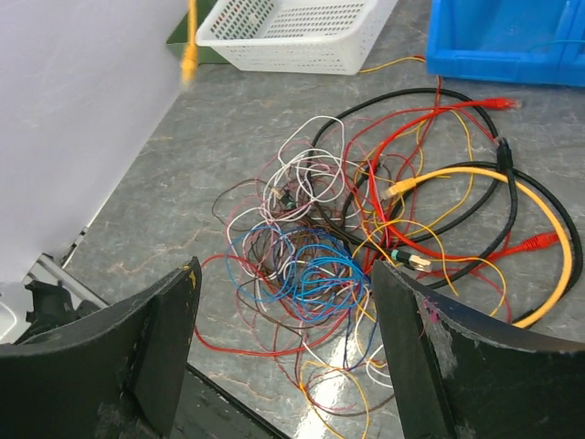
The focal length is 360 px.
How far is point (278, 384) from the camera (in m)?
0.417
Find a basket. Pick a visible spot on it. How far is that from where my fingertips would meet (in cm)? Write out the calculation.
Where the fingertips would meet: pixel (286, 270), depth ~ 14.9 cm
Basket: pixel (332, 25), depth ~ 67.4 cm
Forward = object depth - fingertip depth = 67.4 - 14.9 = 52.5 cm
Right of the fingertips ~ 8.1 cm
Down from the fingertips ~ -39.1 cm
Distance = sqrt(forward**2 + right**2 + down**2) = sqrt(52.5**2 + 8.1**2 + (-39.1)**2) = 66.0 cm
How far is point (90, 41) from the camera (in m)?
0.699
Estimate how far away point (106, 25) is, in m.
0.715
